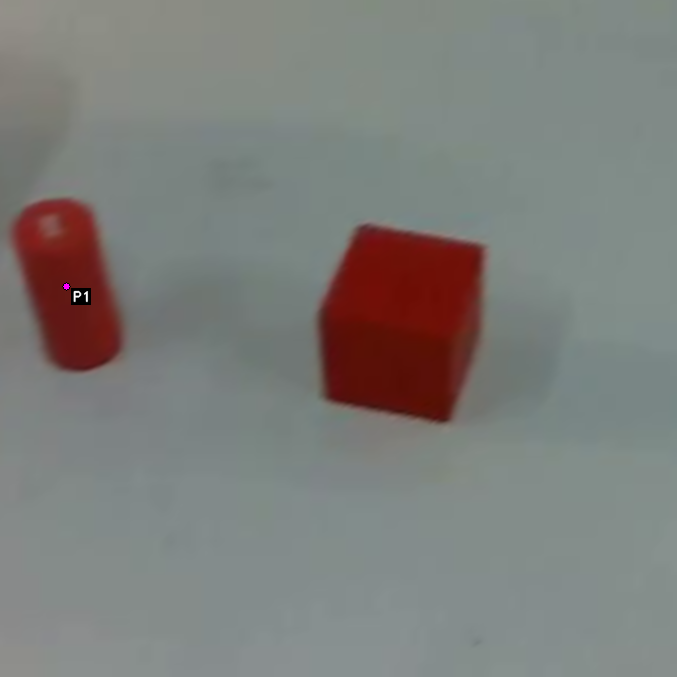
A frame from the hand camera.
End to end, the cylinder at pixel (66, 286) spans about 6.5 centimeters.
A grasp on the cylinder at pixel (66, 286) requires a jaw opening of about 2.8 centimeters.
